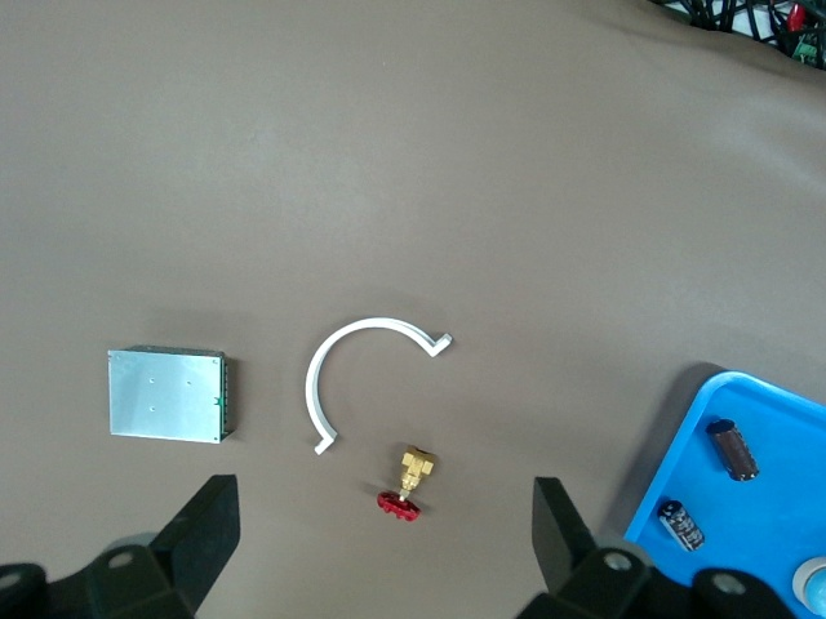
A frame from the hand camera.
- What's the along-axis gap between the gripper tips and the white curved clip?
- 0.38 m.
- The white curved clip on the left side of the tool?
- No.
- gripper to the brass fitting: go left or go right?
- Right.
